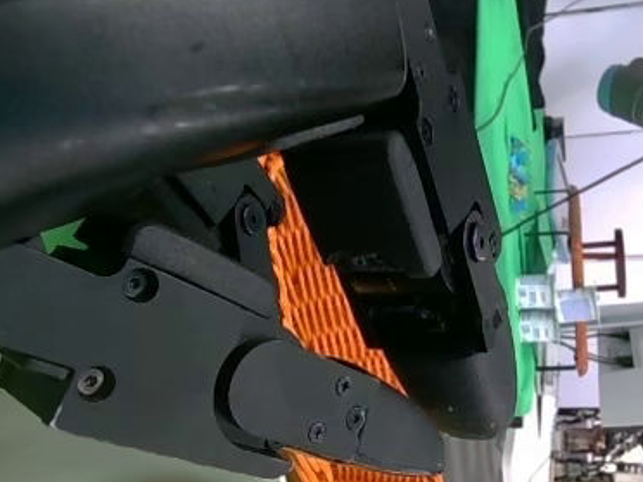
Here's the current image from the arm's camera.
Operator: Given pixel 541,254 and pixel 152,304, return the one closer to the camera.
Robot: pixel 152,304
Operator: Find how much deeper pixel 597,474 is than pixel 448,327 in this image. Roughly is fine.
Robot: 16 ft
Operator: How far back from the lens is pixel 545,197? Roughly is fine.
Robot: 4 ft
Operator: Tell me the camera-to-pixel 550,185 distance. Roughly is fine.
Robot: 5 ft
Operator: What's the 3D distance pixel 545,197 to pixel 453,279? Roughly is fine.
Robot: 4 ft
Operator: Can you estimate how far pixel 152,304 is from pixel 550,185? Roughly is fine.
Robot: 6 ft
